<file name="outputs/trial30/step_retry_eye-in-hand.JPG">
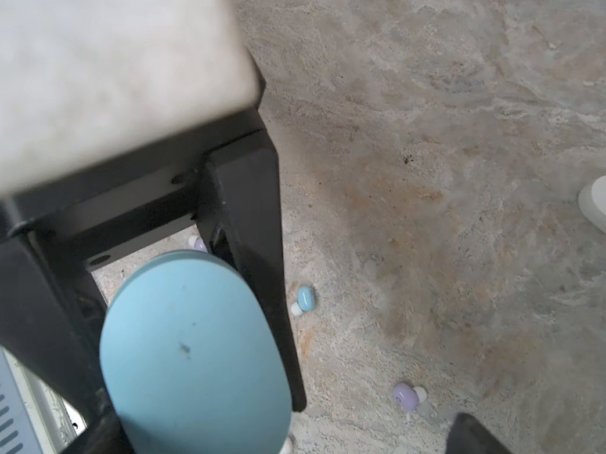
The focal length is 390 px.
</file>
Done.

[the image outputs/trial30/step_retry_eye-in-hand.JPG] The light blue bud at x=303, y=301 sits 14 inches from the camera.
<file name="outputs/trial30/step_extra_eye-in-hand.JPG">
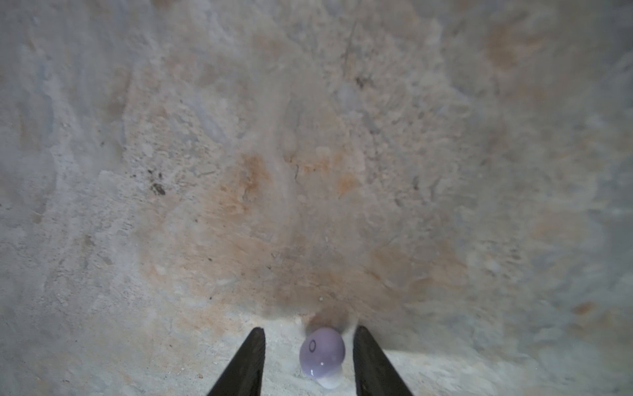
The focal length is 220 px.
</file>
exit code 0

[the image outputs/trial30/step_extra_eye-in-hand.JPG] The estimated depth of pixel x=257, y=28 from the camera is 3 inches.
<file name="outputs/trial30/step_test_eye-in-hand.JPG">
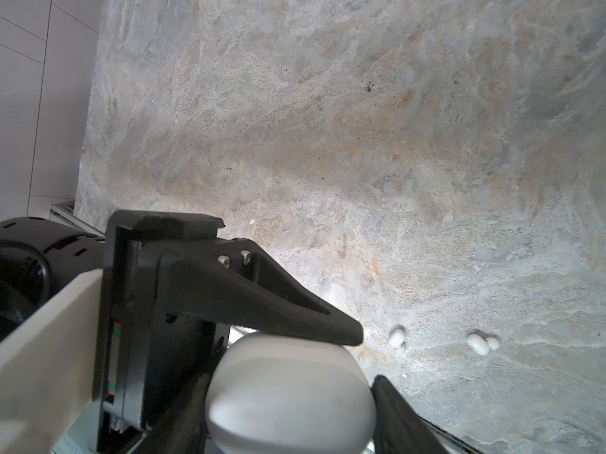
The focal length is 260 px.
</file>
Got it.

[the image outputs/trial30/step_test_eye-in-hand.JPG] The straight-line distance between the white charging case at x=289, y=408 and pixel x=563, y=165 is 13 inches.
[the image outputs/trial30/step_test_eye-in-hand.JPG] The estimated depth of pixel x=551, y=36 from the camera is 11 inches.
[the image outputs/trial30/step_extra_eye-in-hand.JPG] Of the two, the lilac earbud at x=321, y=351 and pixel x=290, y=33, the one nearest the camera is pixel x=290, y=33.
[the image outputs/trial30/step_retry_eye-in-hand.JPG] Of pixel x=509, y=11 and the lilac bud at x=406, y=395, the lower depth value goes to the lilac bud at x=406, y=395.
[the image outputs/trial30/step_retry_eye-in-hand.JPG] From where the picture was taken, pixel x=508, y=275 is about 15 inches away.
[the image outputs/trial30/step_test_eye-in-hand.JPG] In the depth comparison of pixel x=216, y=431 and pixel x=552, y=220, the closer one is pixel x=216, y=431.
